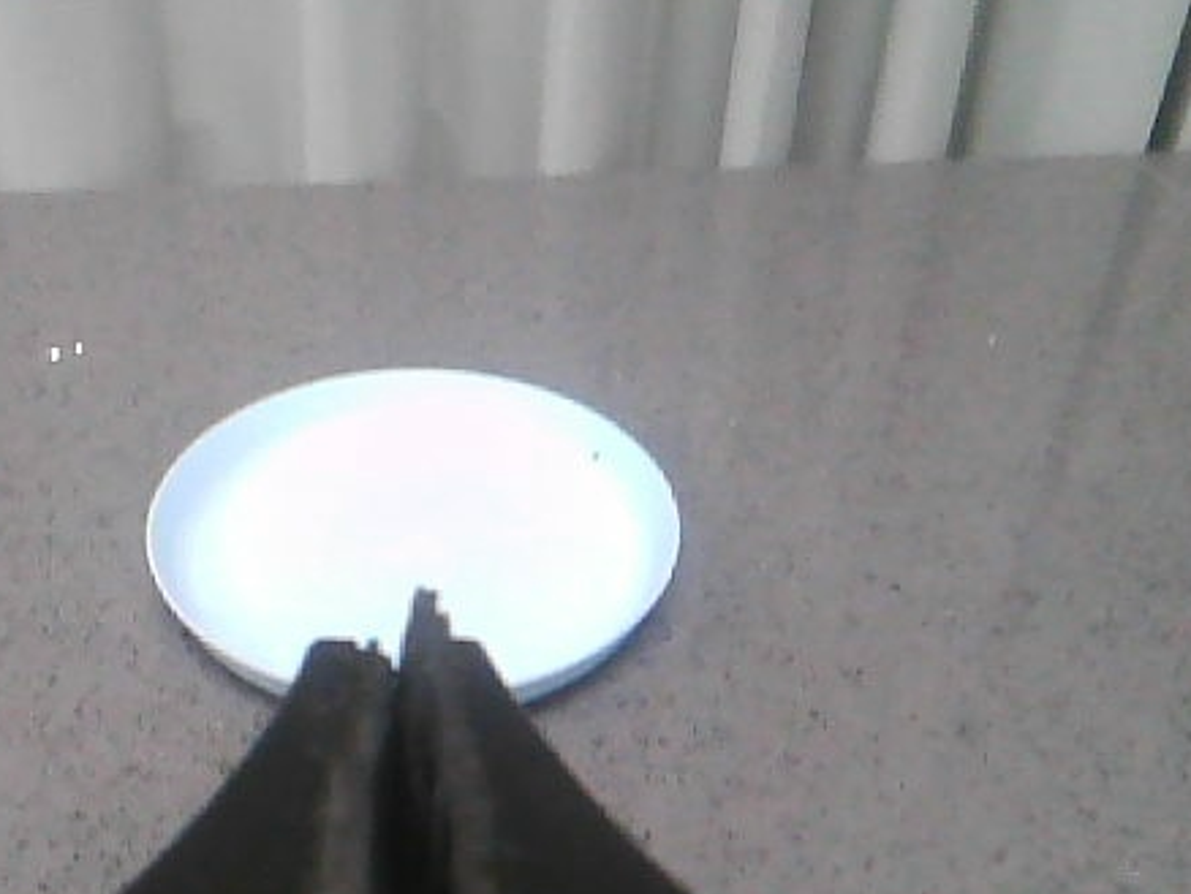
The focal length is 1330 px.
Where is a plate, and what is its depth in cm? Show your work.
Position in the image: (349, 493)
Endpoints: (147, 524), (677, 541)
Size in the image = √((677 − 147)² + (541 − 524)²) = 530 px
Actual size ≈ 18.4 cm
Depth = focal length × actual size / size in the image = 1330 × 18.4 / 530 = 46.2 cm
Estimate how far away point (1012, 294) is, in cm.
62.4
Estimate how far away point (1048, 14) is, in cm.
74.0
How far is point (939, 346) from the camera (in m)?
0.587
